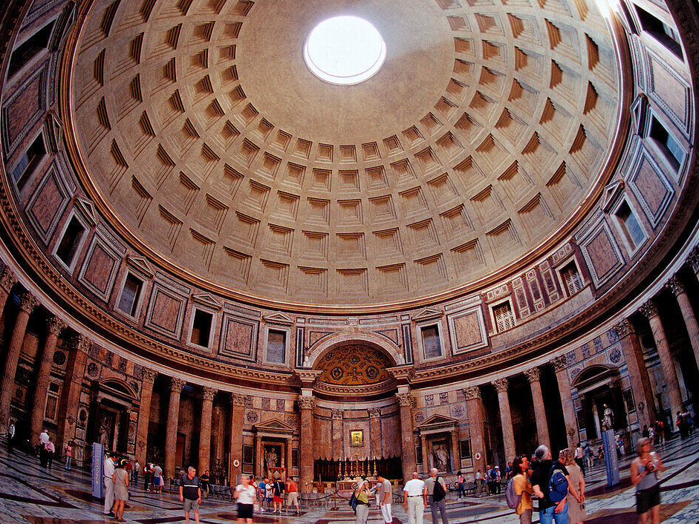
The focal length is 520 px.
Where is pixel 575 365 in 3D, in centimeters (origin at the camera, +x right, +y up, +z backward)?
(1082, -497, -2501)

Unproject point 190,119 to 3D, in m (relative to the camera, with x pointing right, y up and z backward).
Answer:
(-8.85, 7.95, -28.92)

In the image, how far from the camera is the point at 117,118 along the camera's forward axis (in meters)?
25.5

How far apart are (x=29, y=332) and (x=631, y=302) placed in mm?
25179

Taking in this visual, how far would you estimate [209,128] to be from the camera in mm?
29876

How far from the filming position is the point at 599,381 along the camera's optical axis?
23293mm

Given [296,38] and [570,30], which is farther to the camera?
[296,38]

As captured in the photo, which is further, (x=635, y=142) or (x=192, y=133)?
(x=192, y=133)

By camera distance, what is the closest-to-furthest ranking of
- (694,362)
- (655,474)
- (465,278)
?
(655,474)
(694,362)
(465,278)

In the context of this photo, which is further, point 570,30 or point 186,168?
point 186,168

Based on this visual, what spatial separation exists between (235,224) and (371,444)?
1555 cm

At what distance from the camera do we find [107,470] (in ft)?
39.2

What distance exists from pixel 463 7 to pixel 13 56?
2001cm

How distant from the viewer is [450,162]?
3218 centimetres

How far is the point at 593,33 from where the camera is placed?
860 inches

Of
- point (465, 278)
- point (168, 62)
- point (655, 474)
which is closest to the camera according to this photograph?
point (655, 474)

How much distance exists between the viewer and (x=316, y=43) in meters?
31.1

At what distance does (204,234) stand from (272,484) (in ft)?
51.7

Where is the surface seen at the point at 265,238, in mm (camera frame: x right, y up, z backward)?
(-5371, 1493, -33230)

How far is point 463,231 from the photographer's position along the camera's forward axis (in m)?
32.6

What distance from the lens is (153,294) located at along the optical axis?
27211 millimetres

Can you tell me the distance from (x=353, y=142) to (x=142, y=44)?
44.2 ft

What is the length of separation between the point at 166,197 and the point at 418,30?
16.6 metres
